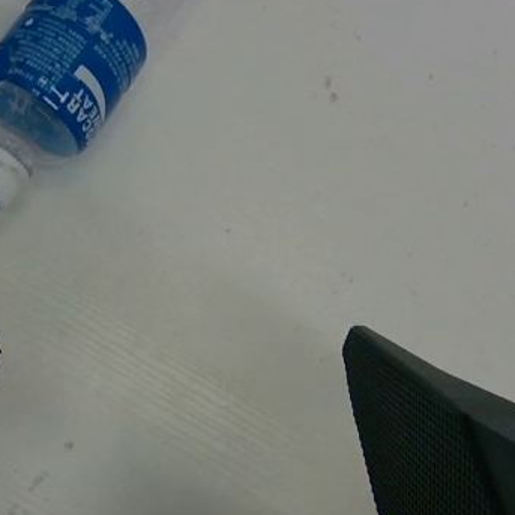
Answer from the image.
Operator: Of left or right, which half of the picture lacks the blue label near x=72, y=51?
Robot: right
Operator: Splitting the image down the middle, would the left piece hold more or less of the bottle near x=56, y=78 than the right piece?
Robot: more
